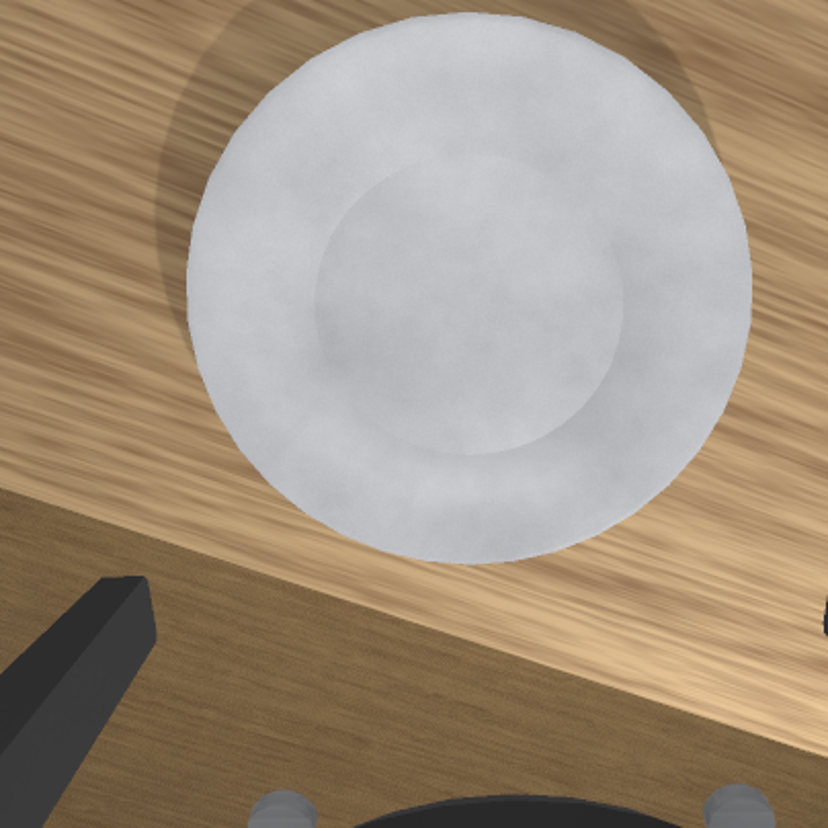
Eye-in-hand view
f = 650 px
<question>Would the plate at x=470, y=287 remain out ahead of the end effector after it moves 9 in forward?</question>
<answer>no</answer>
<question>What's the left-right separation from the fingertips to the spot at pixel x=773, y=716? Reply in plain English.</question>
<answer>Lining my fingers up with the spot at pixel x=773, y=716 takes a sideways move of 15.7 cm right.</answer>
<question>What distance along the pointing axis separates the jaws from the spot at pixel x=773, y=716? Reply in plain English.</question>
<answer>For the fingertips to be even with the spot at pixel x=773, y=716, the arm must advance 18.5 cm.</answer>
